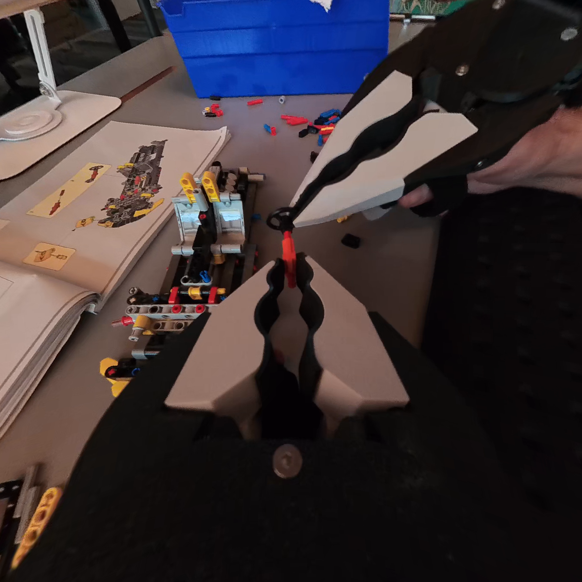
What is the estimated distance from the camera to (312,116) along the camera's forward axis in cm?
34.3

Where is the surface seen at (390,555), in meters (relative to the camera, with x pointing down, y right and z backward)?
(0.042, 0.016, -0.039)

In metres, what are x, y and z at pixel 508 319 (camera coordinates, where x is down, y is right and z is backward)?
(0.018, 0.138, -0.155)

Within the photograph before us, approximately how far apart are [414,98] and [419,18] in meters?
0.656

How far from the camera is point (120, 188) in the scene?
10.91 inches

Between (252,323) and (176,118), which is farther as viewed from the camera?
(176,118)

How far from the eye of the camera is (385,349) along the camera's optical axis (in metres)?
0.080

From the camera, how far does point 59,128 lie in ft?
1.170

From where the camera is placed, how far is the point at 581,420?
12.5 centimetres

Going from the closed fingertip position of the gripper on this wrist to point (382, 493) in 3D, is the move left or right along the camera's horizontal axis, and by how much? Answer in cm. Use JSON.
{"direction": "right", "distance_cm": 1.7}

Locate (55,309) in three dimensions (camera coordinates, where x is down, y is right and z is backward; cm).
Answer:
(1.3, -17.2, -17.9)

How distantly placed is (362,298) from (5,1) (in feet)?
1.526

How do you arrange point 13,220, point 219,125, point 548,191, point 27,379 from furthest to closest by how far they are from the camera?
point 219,125, point 13,220, point 548,191, point 27,379

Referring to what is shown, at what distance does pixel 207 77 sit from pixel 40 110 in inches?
10.39

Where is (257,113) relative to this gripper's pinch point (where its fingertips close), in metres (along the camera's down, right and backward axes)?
(-0.244, -0.049, -0.203)

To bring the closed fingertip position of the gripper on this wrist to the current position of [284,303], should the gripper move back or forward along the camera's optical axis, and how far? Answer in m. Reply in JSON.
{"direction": "forward", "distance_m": 0.040}

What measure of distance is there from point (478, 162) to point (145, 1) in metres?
0.817

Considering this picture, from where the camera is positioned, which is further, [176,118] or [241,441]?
[176,118]

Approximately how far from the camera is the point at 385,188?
13.1cm

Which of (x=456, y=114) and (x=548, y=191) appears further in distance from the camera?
(x=548, y=191)

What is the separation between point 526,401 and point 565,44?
0.173 m

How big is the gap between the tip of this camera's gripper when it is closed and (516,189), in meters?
0.221

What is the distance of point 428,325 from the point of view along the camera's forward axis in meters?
0.170

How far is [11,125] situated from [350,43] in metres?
0.489

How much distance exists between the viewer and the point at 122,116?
373 mm

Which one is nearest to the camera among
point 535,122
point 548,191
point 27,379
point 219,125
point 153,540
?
point 153,540

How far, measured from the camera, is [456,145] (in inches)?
4.78
